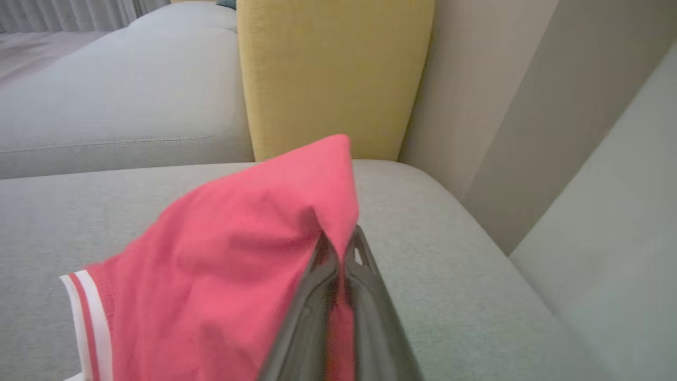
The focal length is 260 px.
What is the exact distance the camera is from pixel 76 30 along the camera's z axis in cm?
255.5

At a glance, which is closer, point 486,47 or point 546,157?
point 486,47

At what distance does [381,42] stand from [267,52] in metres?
0.175

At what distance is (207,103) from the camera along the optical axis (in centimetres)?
57.0

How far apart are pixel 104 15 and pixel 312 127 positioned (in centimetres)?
369.8

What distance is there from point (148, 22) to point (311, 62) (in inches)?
52.80

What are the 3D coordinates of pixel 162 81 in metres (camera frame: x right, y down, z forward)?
(-0.417, -0.308, 0.603)

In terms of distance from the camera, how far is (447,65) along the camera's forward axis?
0.431 m

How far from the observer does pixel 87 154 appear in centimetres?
44.3

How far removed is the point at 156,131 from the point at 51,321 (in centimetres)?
39.8

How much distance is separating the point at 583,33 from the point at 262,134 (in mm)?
479

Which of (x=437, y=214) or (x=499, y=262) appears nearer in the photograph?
(x=499, y=262)

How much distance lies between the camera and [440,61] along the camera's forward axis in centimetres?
44.6

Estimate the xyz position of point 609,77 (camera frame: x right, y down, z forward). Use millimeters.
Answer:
(384, -190, 347)

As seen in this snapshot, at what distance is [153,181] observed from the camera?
0.321 metres

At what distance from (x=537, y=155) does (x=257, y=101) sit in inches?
18.58

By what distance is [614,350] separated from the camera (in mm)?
431

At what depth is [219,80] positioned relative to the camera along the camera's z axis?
68.8 cm

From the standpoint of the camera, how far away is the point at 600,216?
1.474 ft

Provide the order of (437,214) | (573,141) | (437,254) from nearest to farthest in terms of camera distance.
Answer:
(437,254), (437,214), (573,141)

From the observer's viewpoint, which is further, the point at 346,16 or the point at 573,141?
the point at 573,141

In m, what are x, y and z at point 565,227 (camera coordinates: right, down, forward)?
(0.455, 0.032, 0.508)

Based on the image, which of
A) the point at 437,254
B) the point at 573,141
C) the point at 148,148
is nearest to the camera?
the point at 437,254
